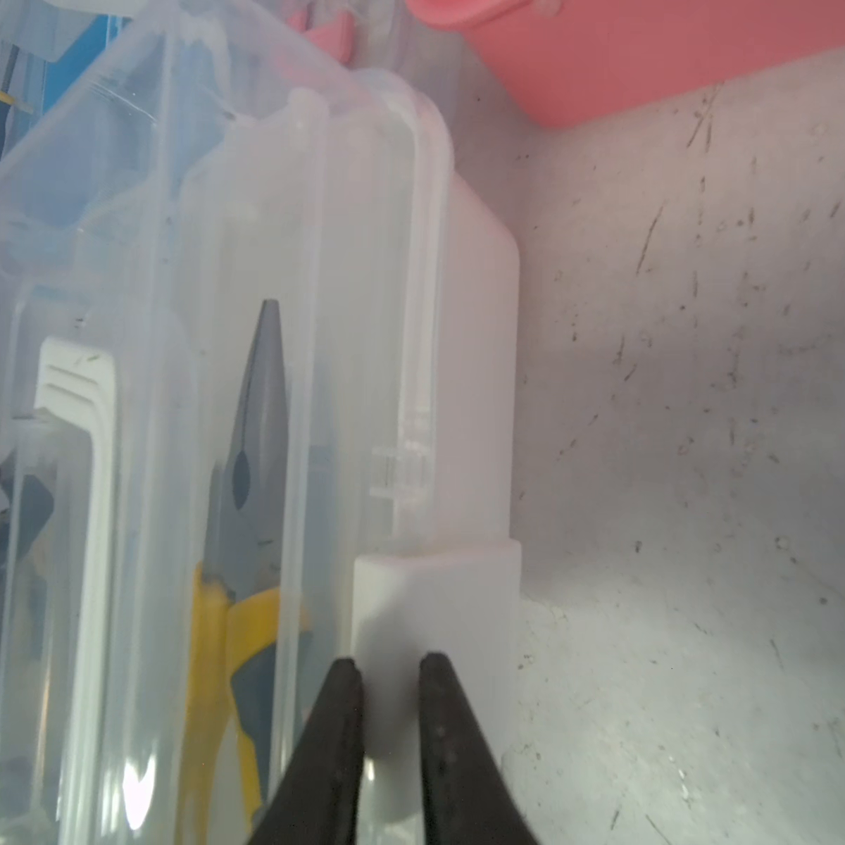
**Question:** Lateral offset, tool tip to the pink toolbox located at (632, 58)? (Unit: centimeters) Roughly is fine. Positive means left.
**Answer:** -7

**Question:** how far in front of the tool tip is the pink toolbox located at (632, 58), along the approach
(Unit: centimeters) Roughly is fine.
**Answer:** 10

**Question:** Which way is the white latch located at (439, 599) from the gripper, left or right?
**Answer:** right

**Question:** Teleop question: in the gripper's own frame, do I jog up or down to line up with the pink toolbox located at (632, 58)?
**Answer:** up

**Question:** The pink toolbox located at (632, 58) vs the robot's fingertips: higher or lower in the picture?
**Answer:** higher

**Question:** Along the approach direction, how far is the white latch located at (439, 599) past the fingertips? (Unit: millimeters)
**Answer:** 8

